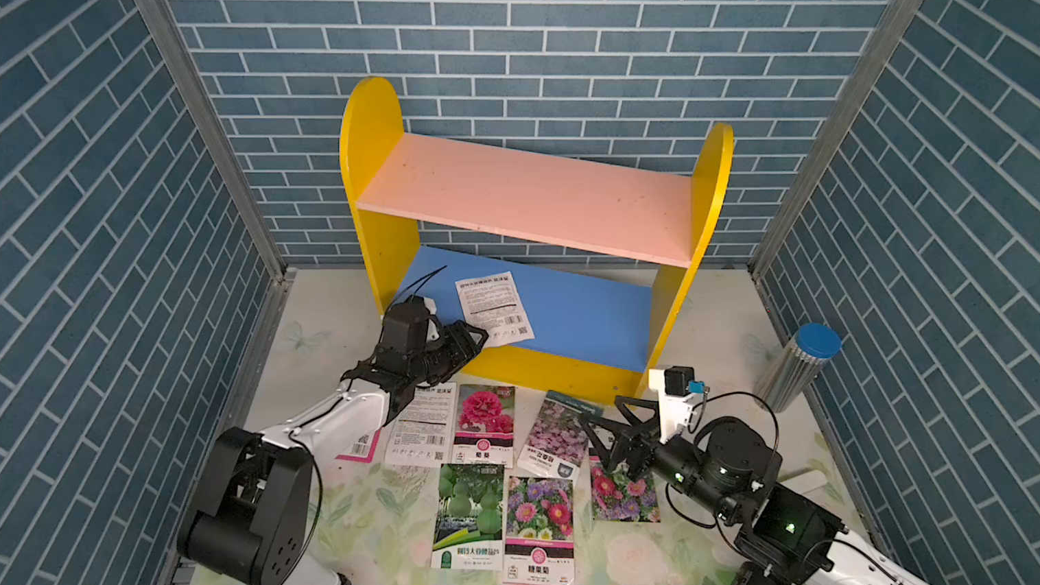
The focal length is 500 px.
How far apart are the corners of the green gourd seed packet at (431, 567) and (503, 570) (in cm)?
11.6
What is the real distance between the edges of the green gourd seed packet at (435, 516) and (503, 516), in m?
0.12
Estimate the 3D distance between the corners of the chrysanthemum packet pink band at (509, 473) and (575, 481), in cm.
11.6
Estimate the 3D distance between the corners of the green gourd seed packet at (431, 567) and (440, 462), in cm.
17.2
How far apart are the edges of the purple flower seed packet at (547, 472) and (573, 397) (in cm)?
15.7
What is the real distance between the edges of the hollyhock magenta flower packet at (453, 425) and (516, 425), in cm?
12.1
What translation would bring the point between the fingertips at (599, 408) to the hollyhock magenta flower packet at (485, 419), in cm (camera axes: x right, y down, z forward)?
-16.7, 7.3, 27.3
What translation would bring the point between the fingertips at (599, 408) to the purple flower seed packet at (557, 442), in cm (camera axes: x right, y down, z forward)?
-3.3, 10.8, 23.4
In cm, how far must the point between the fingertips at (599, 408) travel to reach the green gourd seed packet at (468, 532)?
32.6
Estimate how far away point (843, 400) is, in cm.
97.7
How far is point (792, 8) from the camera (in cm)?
83.1
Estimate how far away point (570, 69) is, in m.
0.90
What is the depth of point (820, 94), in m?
0.94
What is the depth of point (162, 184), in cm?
84.8
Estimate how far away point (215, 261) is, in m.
1.01
